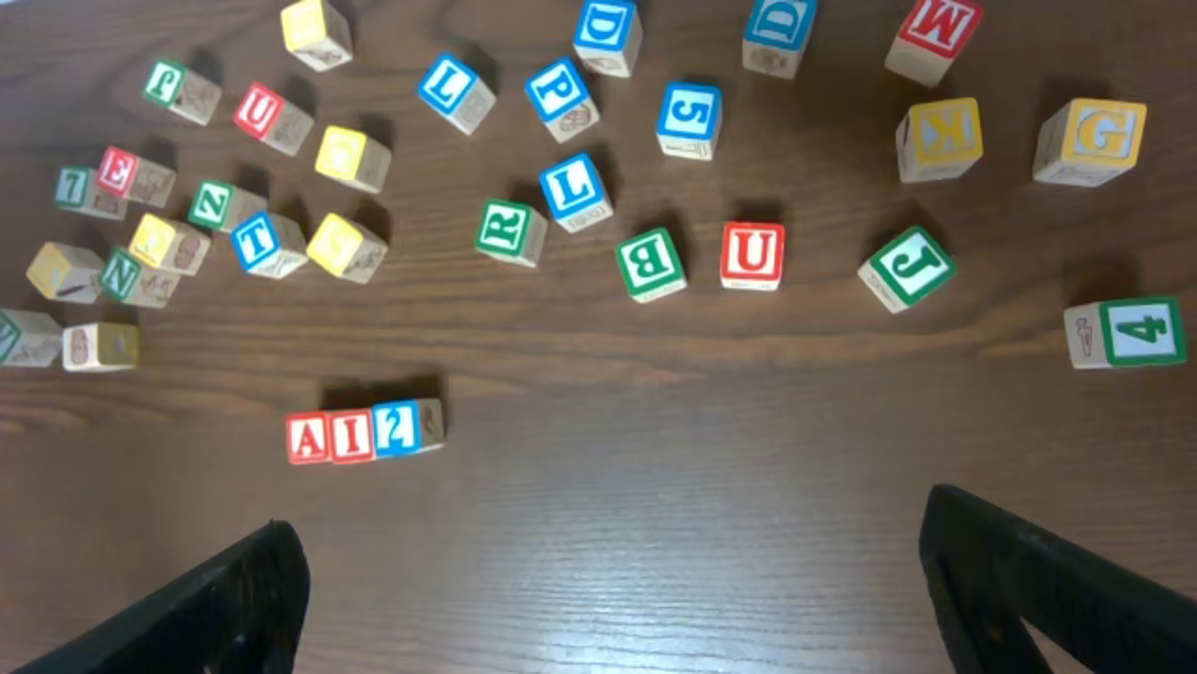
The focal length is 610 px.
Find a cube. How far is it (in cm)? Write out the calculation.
Position in the image: (1091, 139)
Edge pixels: (1084, 187), (1094, 99)
Apparent span = √((1094 − 1084)² + (187 − 99)²) = 89 px
True span ≈ 4.2 cm
Distance from the camera = focal length × true span / apparent span = 610 × 4.2 / 89 = 28.8 cm
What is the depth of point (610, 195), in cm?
36.3
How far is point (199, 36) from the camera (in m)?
0.447
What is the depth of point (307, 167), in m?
0.415
